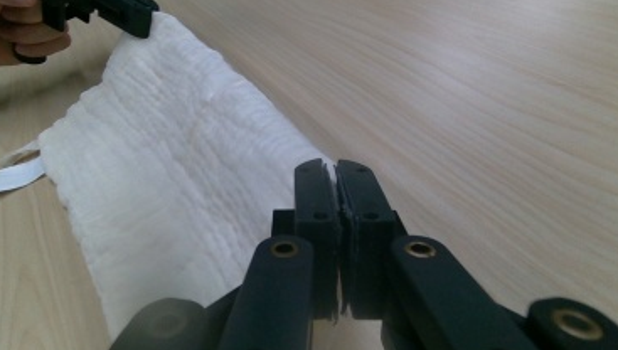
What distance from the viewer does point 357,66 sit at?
0.938ft

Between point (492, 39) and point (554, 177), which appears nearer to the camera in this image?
point (554, 177)

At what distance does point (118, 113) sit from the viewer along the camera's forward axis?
10.45 inches

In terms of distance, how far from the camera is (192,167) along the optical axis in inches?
8.40

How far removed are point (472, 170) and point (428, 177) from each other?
0.93 inches

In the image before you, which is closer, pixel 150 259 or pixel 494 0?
pixel 150 259

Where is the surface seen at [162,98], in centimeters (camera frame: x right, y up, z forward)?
(-10.0, 5.2, 24.5)

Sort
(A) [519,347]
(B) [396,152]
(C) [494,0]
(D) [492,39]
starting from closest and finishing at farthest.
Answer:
(A) [519,347] < (B) [396,152] < (D) [492,39] < (C) [494,0]

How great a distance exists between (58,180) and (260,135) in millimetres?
163

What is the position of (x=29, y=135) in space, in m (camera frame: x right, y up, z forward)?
(-0.239, 0.034, 0.301)

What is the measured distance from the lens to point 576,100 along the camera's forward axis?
225mm

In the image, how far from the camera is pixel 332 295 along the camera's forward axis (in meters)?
0.08

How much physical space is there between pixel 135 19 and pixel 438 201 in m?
0.24

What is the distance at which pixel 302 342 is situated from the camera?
50 mm

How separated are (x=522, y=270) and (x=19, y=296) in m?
0.26

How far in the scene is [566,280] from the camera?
159 mm

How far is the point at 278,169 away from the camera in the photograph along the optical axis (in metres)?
0.17

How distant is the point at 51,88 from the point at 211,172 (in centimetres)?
26.3

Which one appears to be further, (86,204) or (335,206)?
(86,204)

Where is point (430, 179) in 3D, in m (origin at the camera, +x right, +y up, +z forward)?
(0.067, -0.002, 0.205)

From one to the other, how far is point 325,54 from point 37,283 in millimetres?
255

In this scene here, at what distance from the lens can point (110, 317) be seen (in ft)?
0.58

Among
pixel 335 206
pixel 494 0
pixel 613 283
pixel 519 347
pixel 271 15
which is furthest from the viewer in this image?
pixel 271 15
